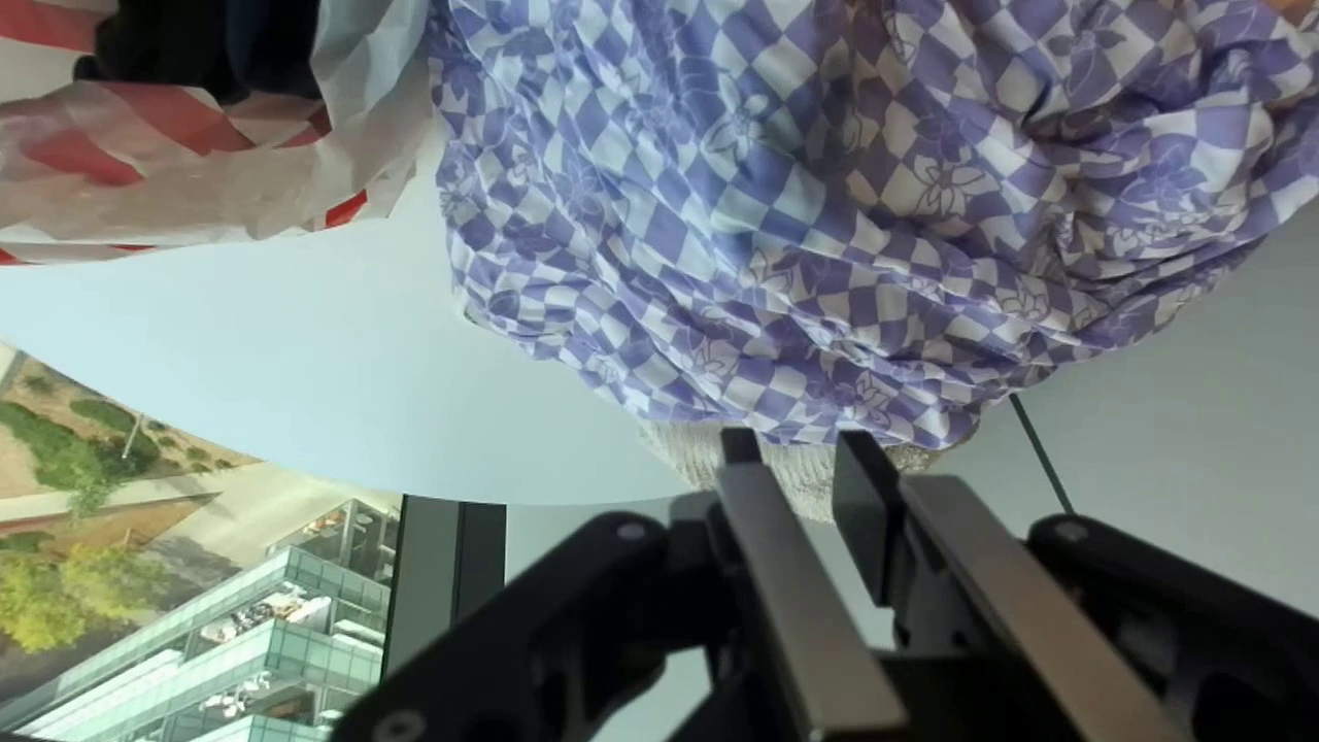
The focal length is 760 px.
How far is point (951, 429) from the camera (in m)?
0.321
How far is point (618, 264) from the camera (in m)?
0.297
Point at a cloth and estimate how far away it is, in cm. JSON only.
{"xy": [826, 209], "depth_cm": 23.0}
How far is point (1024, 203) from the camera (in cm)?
25.1
